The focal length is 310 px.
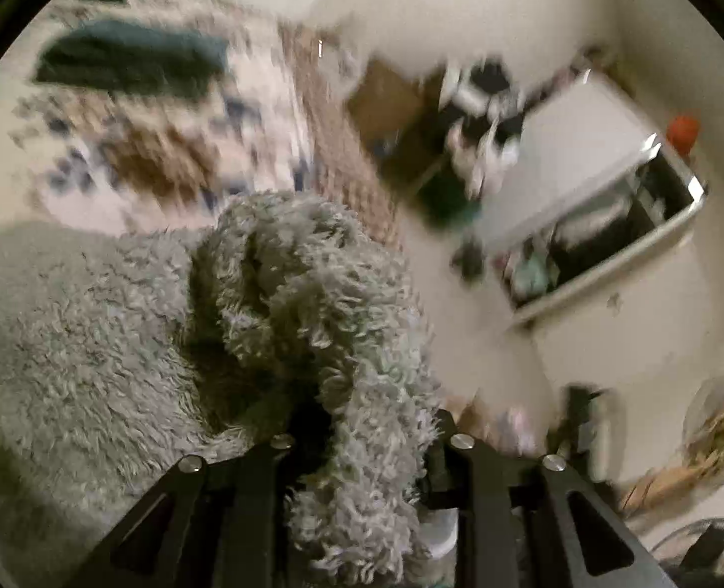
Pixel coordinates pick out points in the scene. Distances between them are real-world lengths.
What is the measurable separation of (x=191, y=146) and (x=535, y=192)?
2286 millimetres

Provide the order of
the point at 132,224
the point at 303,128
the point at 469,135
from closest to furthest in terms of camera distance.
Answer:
1. the point at 132,224
2. the point at 303,128
3. the point at 469,135

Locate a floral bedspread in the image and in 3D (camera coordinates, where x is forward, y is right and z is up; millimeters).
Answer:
(166, 154), at (204, -168, 121)

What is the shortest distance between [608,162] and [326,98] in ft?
7.08

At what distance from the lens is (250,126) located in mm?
294

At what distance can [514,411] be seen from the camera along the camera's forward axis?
1116 mm

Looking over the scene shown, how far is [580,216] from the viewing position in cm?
170.2

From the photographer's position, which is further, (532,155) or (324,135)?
(532,155)

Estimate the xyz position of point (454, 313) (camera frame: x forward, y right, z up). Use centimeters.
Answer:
(162.0, 50.4, -10.4)

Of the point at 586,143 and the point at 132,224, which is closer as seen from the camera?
the point at 132,224

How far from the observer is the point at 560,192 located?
1.78 metres

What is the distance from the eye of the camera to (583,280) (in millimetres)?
1695

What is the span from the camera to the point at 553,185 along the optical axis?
1814mm

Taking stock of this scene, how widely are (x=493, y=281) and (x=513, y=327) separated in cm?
39.4

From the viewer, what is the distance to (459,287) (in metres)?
1.81

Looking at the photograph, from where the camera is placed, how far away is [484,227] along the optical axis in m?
2.20

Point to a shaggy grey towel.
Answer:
(92, 344)

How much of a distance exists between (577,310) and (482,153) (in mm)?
1483

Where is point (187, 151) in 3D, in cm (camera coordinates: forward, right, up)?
(22.1, -15.7, 12.9)
